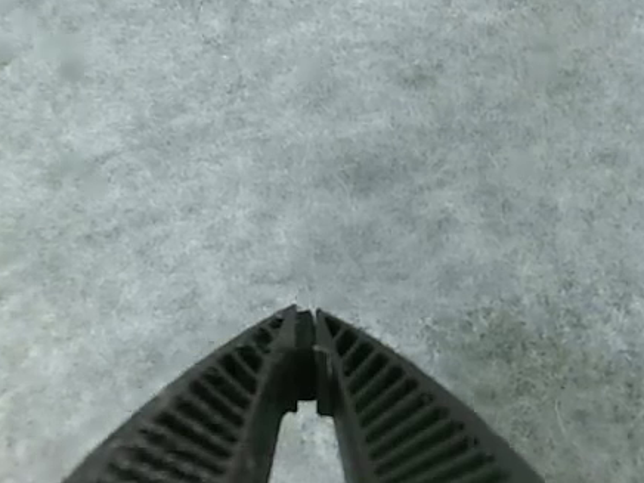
depth from camera for the spot at pixel (x=573, y=231)
Use a full sentence.
The range from the camera to the spot at pixel (x=573, y=231) is 16.3 centimeters.
Estimate depth: the spot at pixel (x=251, y=427). Use a full sentence.
The camera is separated from the spot at pixel (x=251, y=427) by 10.1 centimeters.
the depth at the spot at pixel (x=340, y=70)? Use a full sentence.
Looking through the camera, the spot at pixel (x=340, y=70) is about 17.3 centimeters away.
